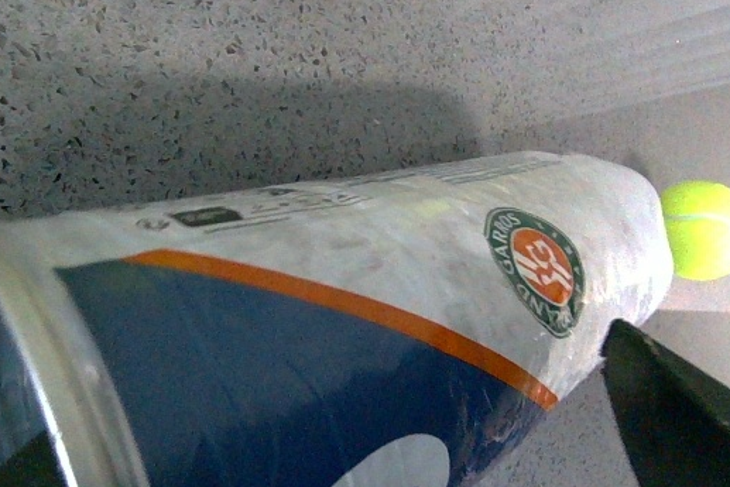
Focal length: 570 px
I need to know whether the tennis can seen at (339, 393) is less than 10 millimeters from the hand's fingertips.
no
